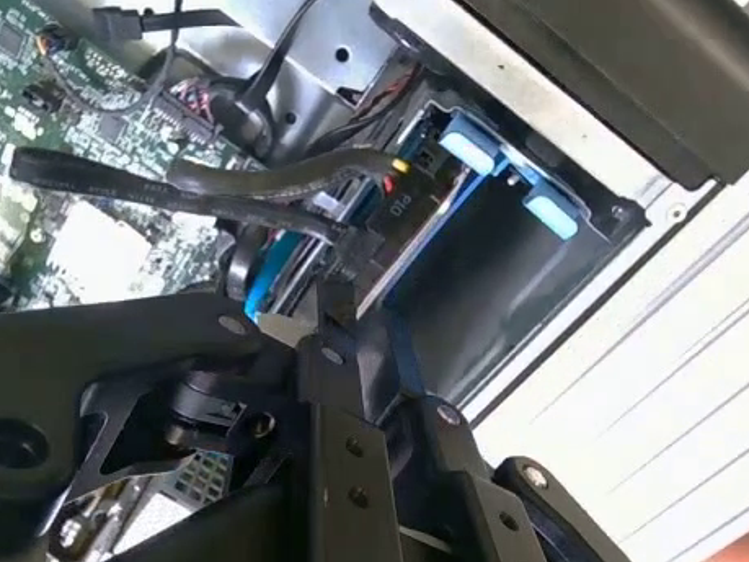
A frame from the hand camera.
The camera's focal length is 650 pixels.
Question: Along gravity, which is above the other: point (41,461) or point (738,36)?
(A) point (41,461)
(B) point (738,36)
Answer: (A)

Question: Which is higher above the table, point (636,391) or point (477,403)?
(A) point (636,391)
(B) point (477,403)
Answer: (B)

